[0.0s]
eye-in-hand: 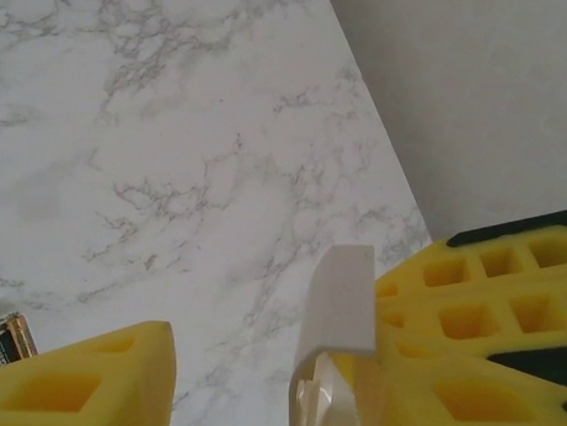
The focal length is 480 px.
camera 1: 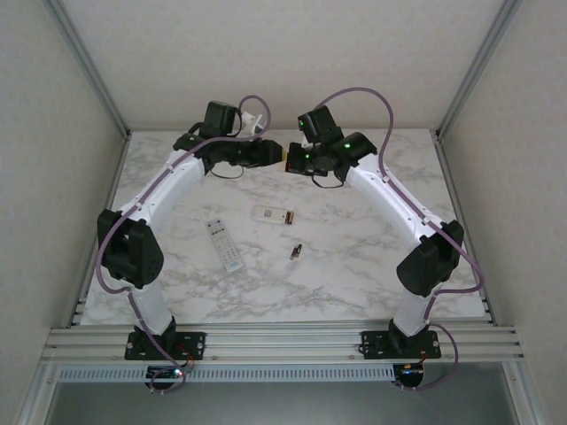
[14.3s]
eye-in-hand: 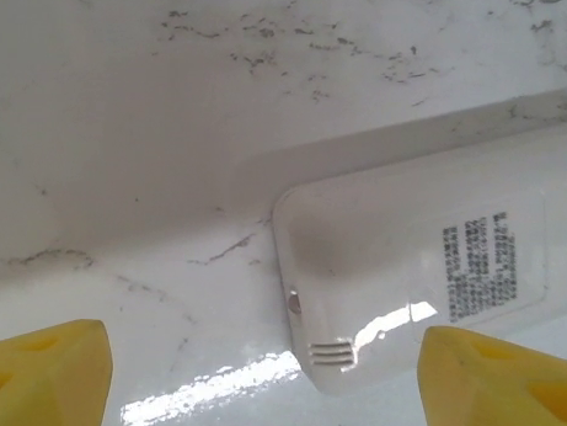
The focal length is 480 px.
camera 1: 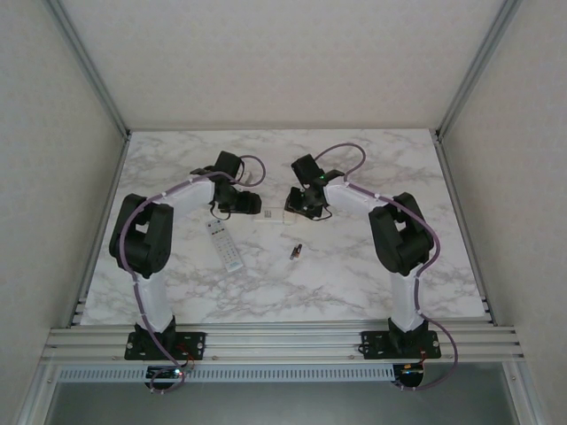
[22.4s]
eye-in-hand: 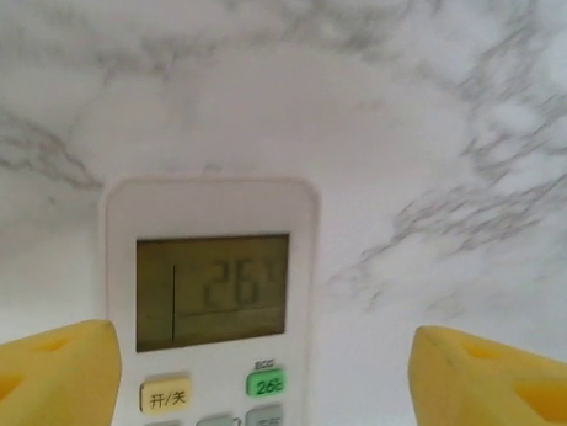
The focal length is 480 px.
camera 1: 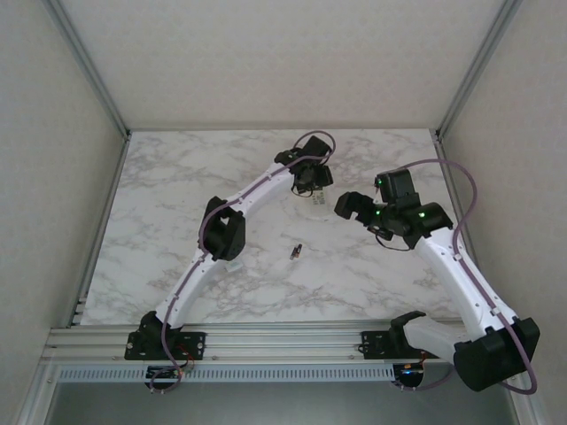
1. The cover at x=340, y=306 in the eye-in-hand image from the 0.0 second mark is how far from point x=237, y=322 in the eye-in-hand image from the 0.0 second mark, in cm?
It comes to 35.0 centimeters.
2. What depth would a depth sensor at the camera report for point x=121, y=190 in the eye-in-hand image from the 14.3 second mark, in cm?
The depth is 11.0 centimeters.
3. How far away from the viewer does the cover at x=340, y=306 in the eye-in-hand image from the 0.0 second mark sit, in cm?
8.4 centimeters, roughly.
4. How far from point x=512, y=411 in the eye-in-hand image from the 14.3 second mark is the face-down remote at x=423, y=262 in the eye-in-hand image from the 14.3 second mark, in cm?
Close to 5.6 centimeters.
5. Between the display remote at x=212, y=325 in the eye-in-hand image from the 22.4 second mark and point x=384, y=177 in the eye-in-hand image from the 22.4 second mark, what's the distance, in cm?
Somewhere around 7.1 centimeters.
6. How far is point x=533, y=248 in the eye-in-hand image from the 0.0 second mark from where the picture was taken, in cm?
It's roughly 11.5 centimeters from the lens.
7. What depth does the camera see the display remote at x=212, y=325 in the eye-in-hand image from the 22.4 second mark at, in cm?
The depth is 11.6 centimeters.
